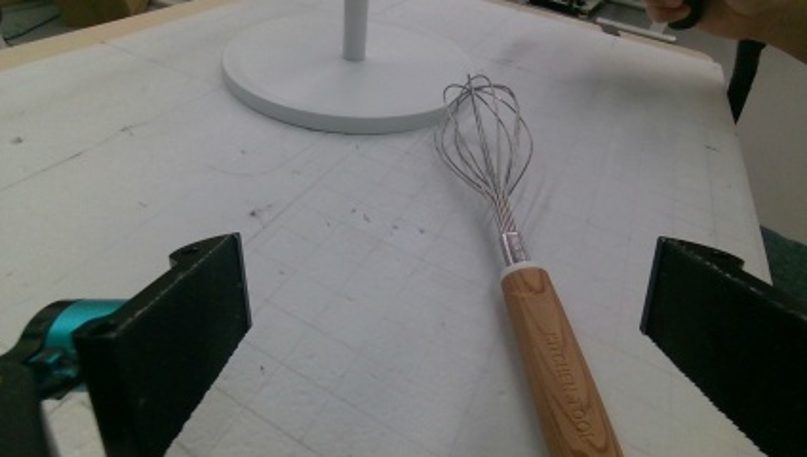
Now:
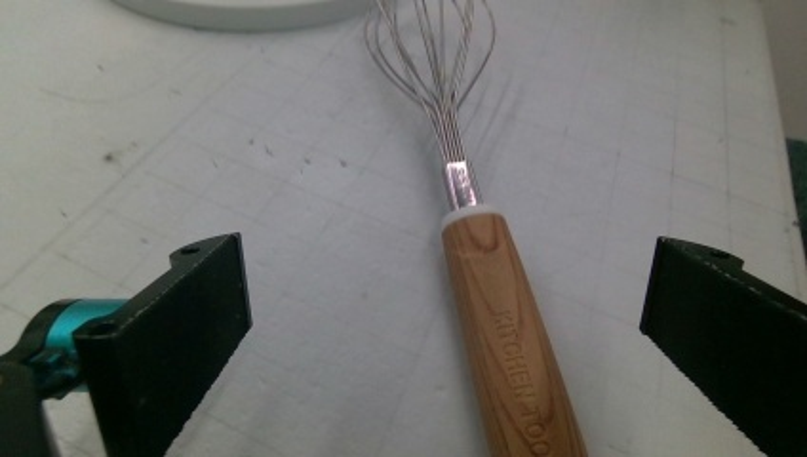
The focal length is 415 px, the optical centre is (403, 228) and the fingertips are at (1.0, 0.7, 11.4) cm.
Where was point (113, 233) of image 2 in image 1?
[258, 265]
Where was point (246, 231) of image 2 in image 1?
[353, 271]
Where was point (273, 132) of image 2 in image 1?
[369, 205]
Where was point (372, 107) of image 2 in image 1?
[440, 193]
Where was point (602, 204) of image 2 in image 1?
[618, 274]
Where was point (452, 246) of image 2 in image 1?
[510, 289]
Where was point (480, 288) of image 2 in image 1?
[533, 317]
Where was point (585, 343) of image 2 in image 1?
[611, 371]
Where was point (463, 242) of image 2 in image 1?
[519, 286]
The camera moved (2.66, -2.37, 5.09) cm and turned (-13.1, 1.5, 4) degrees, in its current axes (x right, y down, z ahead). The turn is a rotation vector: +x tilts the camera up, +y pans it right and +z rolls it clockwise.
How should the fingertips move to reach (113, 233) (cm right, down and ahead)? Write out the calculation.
Same point in image 1: (258, 265)
Lens distortion: small
Corrected for the turn = (258, 265) rotated by (13.1, -1.5, -4) degrees = (245, 180)
Parallax in x = 245 - 113 = 132 px
Pixels from centre = 245 - 403 = -158 px
Depth = (focal length · move right - pixels from centre · move ahead) / parallax = (415 · 2.66 - (-158) · 5.09) / 132 = (1103.9 - (-804.22)) / 132 = 1908.12 / 132 = 14.5 cm
Right of the camera = (x - centre x) · depth / focal length = (113 - 403) · 14.5 / 415 = -10.1 cm
Down from the camera = (y - centre y) · depth / focal length = (233 - 228) · 14.5 / 415 = 0.2 cm
From the fingertips = (right, down, depth) - fingertips = (-10.1, 0.2, 14.5) - (1.0, 0.7, 11.4) = (-11.1, -0.5, 3.1) cm
Between the fingers? no
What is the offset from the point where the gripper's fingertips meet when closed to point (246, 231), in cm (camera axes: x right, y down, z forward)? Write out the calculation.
Same point in image 1: (353, 271)
Lens distortion: small
Corrected for the turn = (353, 271) rotated by (13.1, -1.5, -4) degrees = (342, 180)
Parallax in x = 342 - 246 = 96 px
Pixels from centre = 342 - 403 = -61 px
Depth = (focal length · move right - pixels from centre · move ahead) / parallax = (415 · 2.66 - (-61) · 5.09) / 96 = (1103.9 - (-310.49)) / 96 = 1414.39 / 96 = 14.7 cm
Right of the camera = (x - centre x) · depth / focal length = (246 - 403) · 14.7 / 415 = -5.6 cm
Down from the camera = (y - centre y) · depth / focal length = (231 - 228) · 14.7 / 415 = 0.1 cm
From the fingertips = (right, down, depth) - fingertips = (-5.6, 0.1, 14.7) - (1.0, 0.7, 11.4) = (-6.6, -0.6, 3.3) cm
Between the fingers? no
